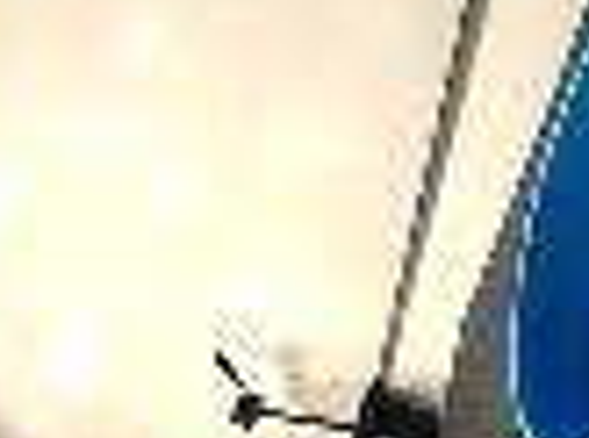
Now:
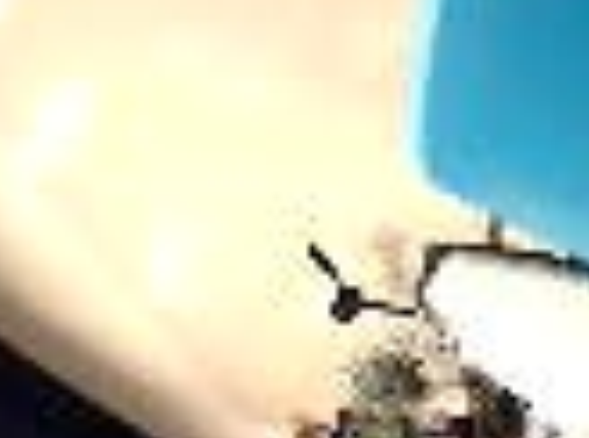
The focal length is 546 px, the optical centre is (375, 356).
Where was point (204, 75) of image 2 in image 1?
[133, 185]
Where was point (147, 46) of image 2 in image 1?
[83, 152]
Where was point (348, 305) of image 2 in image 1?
[248, 412]
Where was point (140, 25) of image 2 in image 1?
[79, 131]
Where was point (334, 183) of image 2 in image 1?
[243, 296]
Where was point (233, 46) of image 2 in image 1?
[163, 163]
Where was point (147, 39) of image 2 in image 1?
[84, 145]
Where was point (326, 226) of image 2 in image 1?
[233, 335]
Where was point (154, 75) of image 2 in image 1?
[86, 179]
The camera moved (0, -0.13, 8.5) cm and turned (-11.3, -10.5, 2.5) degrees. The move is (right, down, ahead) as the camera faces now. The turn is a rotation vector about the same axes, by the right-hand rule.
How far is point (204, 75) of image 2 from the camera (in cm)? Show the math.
Same point in image 1: (133, 185)
Lens distortion: too large to triangulate
Depth by eye: about 100.4 cm
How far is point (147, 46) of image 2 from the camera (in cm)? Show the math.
Same point in image 1: (83, 152)
Lens distortion: too large to triangulate
Depth by eye: about 96.3 cm
